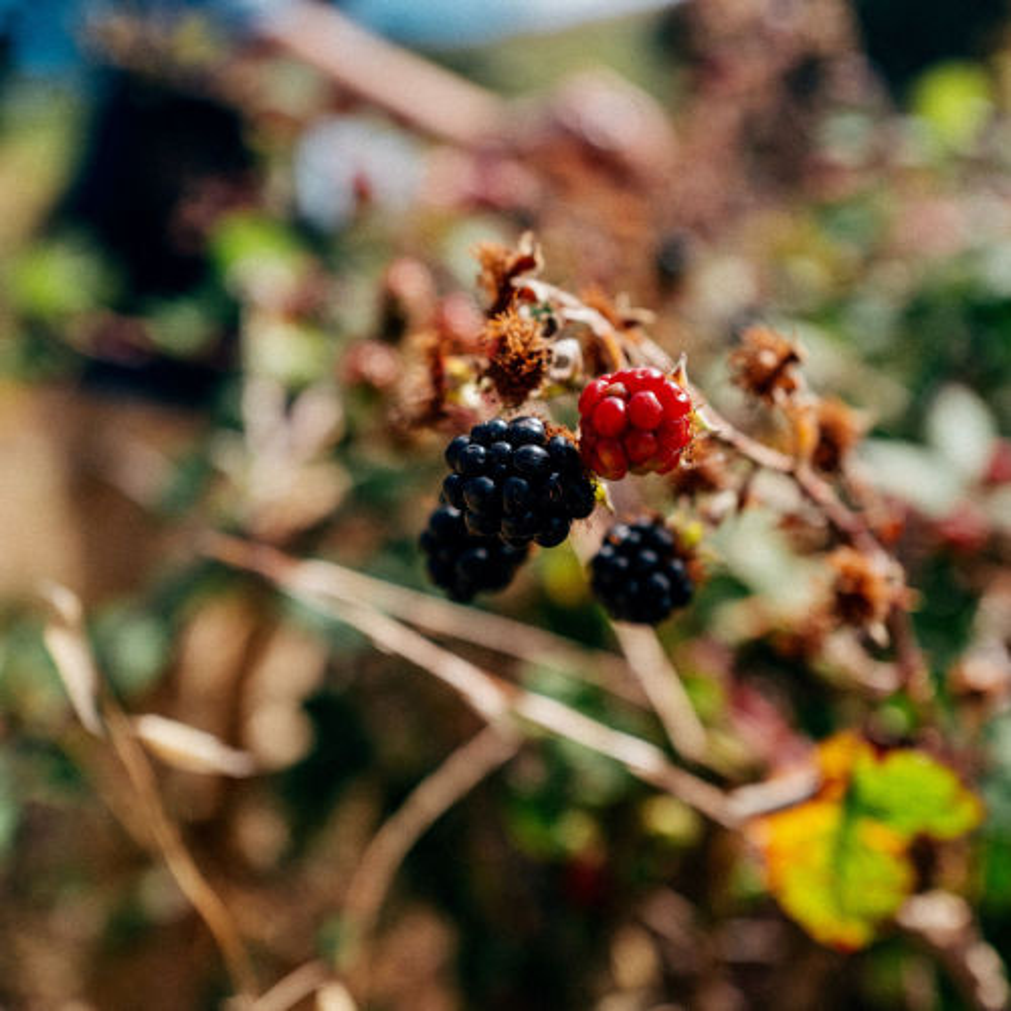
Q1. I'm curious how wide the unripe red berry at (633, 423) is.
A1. Approximately 0.012 metres

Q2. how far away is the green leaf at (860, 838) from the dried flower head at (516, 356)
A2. Approximately 0.089 metres

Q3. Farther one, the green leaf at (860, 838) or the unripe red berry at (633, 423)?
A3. The green leaf

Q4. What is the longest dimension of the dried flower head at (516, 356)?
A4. Approximately 0.010 metres

